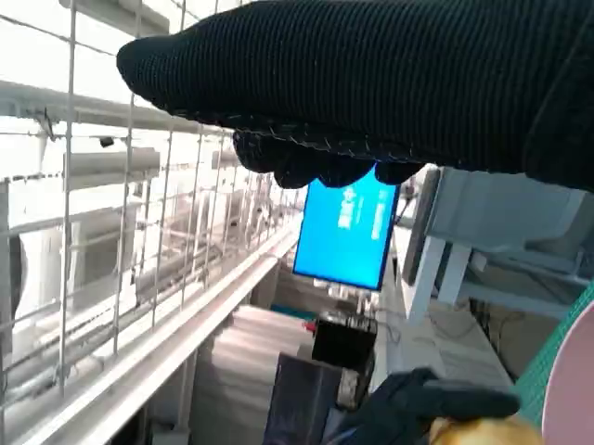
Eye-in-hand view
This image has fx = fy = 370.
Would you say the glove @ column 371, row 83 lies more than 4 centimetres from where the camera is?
yes
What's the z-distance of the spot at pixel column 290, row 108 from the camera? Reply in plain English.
Its depth is about 6.6 centimetres.
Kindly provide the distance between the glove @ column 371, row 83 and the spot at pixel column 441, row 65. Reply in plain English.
I get 1.1 centimetres.
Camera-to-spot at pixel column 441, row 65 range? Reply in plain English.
Estimated at 5.7 centimetres.
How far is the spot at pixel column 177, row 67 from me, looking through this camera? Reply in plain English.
Maybe 7.0 centimetres.
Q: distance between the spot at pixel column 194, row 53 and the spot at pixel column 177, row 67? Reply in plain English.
That's roughly 0.4 centimetres.
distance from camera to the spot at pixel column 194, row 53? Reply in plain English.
Around 6.9 centimetres.
